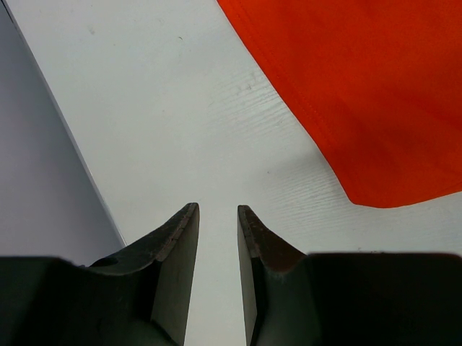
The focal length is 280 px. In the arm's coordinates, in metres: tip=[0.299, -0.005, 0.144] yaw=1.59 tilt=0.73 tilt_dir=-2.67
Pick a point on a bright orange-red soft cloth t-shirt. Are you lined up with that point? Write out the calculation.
Bright orange-red soft cloth t-shirt: at (366, 71)
Going straight down, the gripper lands at: (273, 165)
Offset right in the image ≈ 0.072 m
Offset up in the image ≈ 0.080 m
Image right, in the arm's axes = (cos(yaw), sin(yaw)) = (cos(1.59), sin(1.59)) = (-0.019, 1.000)
Image up, in the arm's axes = (-sin(yaw), cos(yaw)) = (-1.000, -0.019)
Move = offset right * image right + offset up * image up = 0.072 * (-0.019, 1.000) + 0.080 * (-1.000, -0.019) = (-0.081, 0.070) m
Target = tip + move = (0.299, -0.005) + (-0.081, 0.070) = (0.218, 0.065) m
Length of the move = sqrt((-0.081)^2 + 0.070^2) = 0.107 m
Lined up (within 0.02 m)? 0.107 >= 0.02, so no
